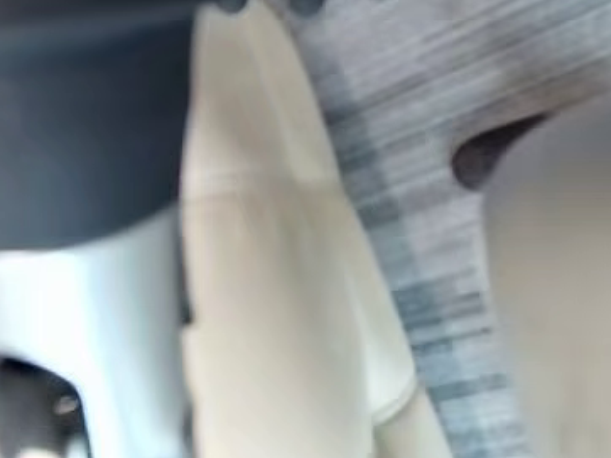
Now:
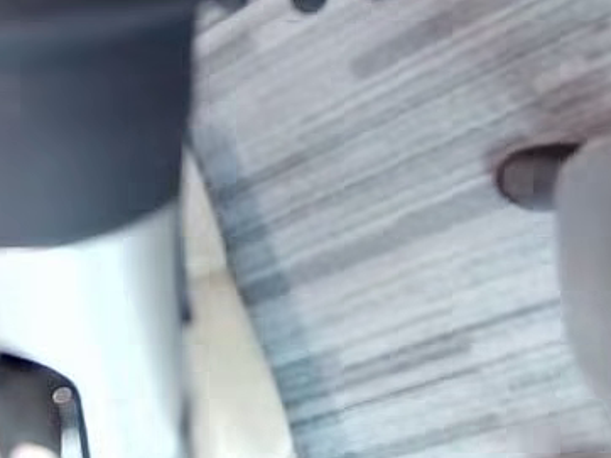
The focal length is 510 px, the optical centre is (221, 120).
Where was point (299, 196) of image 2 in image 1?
[413, 121]
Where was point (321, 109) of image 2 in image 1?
[441, 28]
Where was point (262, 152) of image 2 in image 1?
[372, 76]
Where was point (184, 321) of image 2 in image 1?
on the gripper
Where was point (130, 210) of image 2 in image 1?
on the gripper
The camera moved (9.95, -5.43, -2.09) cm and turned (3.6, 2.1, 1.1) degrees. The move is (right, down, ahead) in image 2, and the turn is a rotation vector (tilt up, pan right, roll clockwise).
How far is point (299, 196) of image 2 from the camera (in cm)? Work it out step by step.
Same point in image 1: (413, 121)
Lens distortion: small
With the camera's turn undone = (413, 121) rotated by (-3.6, -2.1, -1.1) degrees = (393, 149)
Disparity in x = 393 - 299 = 94 px
Pixels from centre = 393 - 221 = 172 px
Depth = (focal length · move right - pixels from centre · move ahead) / disparity = (510 · 9.95 - 172 · (-2.09)) / 94 = (5074.5 - (-359.48)) / 94 = 5433.98 / 94 = 57.8 cm
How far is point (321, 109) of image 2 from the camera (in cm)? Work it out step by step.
Same point in image 1: (441, 28)
Lens distortion: small
With the camera's turn undone = (441, 28) rotated by (-3.6, -2.1, -1.1) degrees = (416, 58)
Disparity in x = 416 - 321 = 95 px
Pixels from centre = 416 - 221 = 195 px
Depth = (focal length · move right - pixels from centre · move ahead) / disparity = (510 · 9.95 - 195 · (-2.09)) / 95 = (5074.5 - (-407.55)) / 95 = 5482.05 / 95 = 57.7 cm
